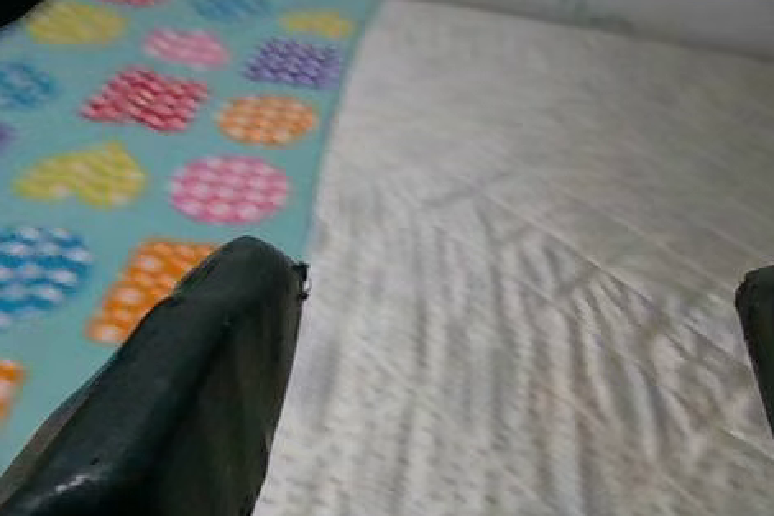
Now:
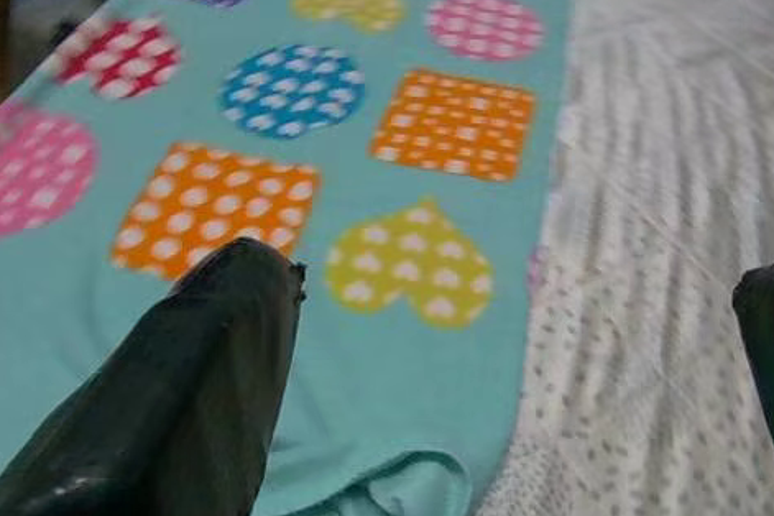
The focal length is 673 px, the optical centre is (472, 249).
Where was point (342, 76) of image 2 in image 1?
[66, 255]
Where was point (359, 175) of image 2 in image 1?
[70, 361]
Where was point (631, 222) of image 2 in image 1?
[366, 371]
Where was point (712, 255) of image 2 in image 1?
[445, 394]
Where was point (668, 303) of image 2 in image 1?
[398, 451]
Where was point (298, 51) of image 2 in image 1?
[18, 234]
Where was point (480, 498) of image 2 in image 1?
out of view
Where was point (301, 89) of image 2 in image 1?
[16, 275]
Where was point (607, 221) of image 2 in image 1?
[341, 373]
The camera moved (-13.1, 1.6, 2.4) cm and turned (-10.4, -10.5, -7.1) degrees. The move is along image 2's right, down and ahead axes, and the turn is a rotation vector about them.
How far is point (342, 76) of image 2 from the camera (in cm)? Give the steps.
Match in image 1: (66, 255)
Lens distortion: small
Corrected for the turn = (66, 255) rotated by (10.4, 10.5, 7.1) degrees = (222, 96)
Disparity in x = 222 - 342 = -120 px
Pixels from centre = 222 - 472 = -250 px
Depth = (focal length * move right - pixels from centre * move ahead) / disparity = (673 * (-13.1) - (-250) * 2.4) / (-120) = (-8816.3 - (-600)) / (-120) = -8216.3 / (-120) = 68.5 cm
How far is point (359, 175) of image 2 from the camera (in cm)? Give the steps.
Match in image 1: (70, 361)
Lens distortion: small
Corrected for the turn = (70, 361) rotated by (10.4, 10.5, 7.1) degrees = (222, 195)
Disparity in x = 222 - 359 = -137 px
Pixels from centre = 222 - 472 = -250 px
Depth = (focal length * move right - pixels from centre * move ahead) / disparity = (673 * (-13.1) - (-250) * 2.4) / (-137) = (-8816.3 - (-600)) / (-137) = -8216.3 / (-137) = 60.0 cm
